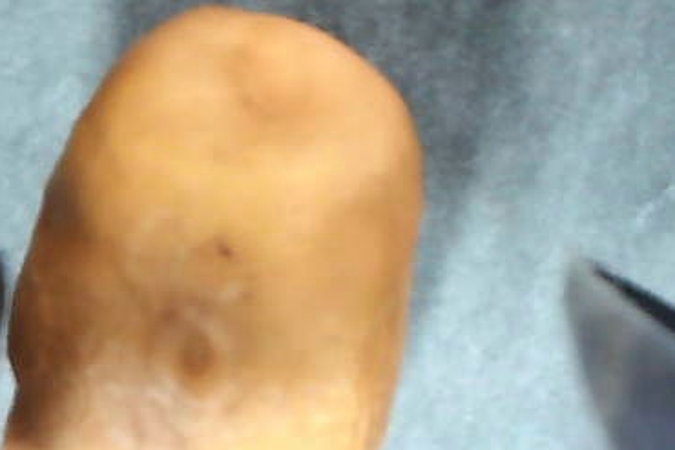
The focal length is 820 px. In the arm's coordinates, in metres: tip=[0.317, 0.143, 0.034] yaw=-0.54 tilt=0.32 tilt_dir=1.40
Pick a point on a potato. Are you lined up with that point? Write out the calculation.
Potato: pixel (210, 308)
Going straight down, the gripper lands at: (300, 272)
Gap right in the picture ≈ -0.006 m
Gap up in the picture ≈ 0.007 m, after correcting for the viewing angle (in raw pixels, the point is below the landing spot)
Picture right, in the arm's axes = (cos(yaw), sin(yaw)) = (cos(-0.54), sin(-0.54)) = (0.858, -0.514)
Picture up, in the arm's axes = (-sin(yaw), cos(yaw)) = (0.514, 0.858)
Move = gap right × picture right + gap up × picture up = -0.006 × (0.858, -0.514) + 0.007 × (0.514, 0.858) = (-0.002, 0.009) m
Target = tip + move = (0.317, 0.143) + (-0.002, 0.009) = (0.315, 0.152) m
Distance to move = √((-0.002)² + 0.009²) = 0.009 m
Lined up (within 0.02 m)? 0.009 < 0.02, so yes
